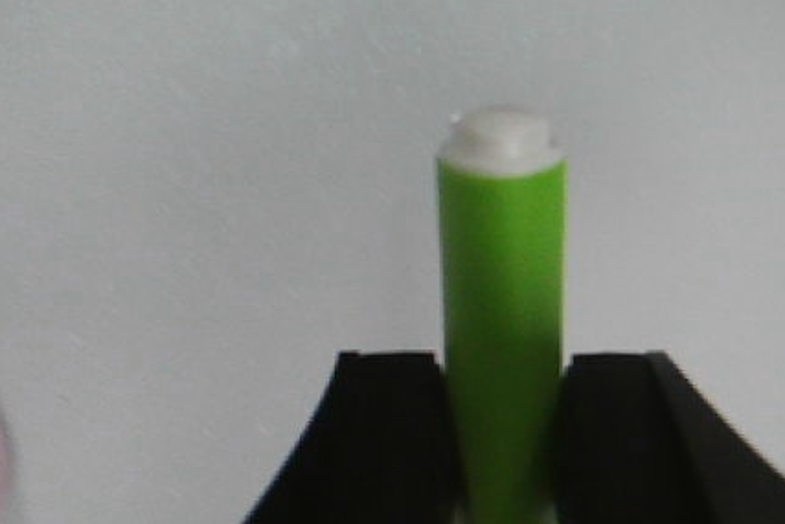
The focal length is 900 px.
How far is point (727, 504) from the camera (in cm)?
8.2
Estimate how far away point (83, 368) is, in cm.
28.3
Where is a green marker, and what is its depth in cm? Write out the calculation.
Location: (500, 166)
Edge pixels: (447, 375), (559, 375)
Size in pixels = 559 - 447 = 112 px
True size ≈ 1.3 cm
Depth = focal length × true size / size in pixels = 900 × 1.3 / 112 = 10.4 cm
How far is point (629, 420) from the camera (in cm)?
10.1
